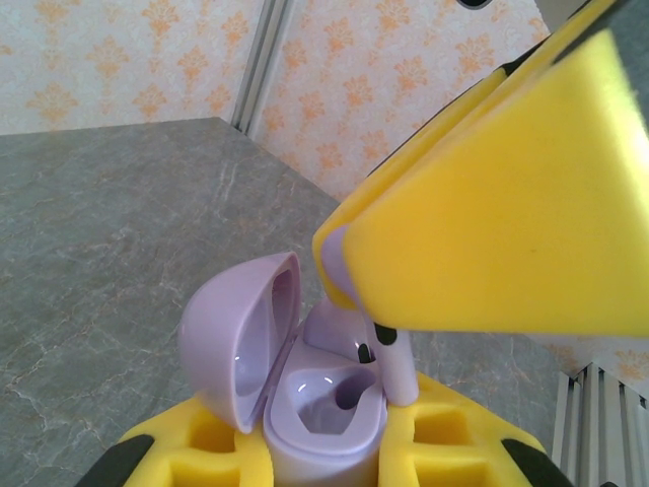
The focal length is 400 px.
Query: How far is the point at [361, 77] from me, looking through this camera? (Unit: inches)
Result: 25.7 in
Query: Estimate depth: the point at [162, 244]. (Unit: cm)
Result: 43.9 cm
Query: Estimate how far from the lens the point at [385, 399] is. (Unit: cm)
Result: 6.9 cm
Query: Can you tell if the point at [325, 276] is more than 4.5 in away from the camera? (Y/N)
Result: N
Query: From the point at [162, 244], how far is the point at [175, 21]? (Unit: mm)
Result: 353 mm
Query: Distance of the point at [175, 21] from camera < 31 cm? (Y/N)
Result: N
